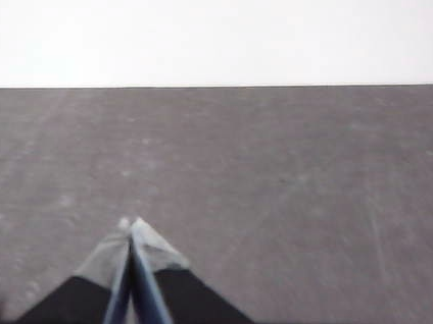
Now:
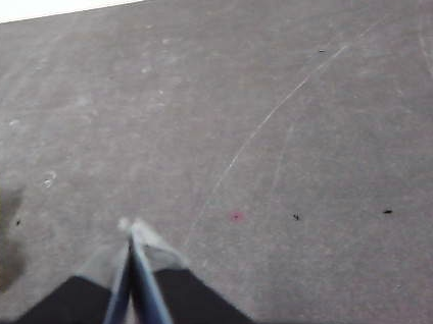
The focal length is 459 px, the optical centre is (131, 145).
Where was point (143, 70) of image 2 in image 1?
[124, 173]
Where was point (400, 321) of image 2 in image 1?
out of view
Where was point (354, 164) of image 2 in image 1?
[303, 316]
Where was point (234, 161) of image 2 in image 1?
hidden
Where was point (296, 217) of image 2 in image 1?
out of view
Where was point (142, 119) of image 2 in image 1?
hidden
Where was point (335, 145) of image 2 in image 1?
[288, 291]
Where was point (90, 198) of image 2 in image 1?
hidden
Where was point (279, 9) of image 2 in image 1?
[249, 123]
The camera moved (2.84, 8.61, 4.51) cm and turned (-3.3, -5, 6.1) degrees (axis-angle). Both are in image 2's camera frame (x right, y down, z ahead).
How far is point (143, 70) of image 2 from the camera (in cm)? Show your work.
Match in image 1: (124, 173)
Lens distortion: small
Without the rotation = (124, 173) rotated by (3.3, 5, -6.1) degrees = (166, 145)
Shift in y = 145 - 70 = 75 px
Pixels from centre = 145 - 145 = 0 px
Depth = (focal length * move down - pixels from centre * move ahead) / shift = (459 * 8.61 - 0 * 4.51) / 75 = (3951.99 - 0) / 75 = 3951.99 / 75 = 52.7 cm
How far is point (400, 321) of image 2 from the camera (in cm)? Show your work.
Match in image 1: out of view, so can't triangulate
Depth by eye ≈ 22.2 cm
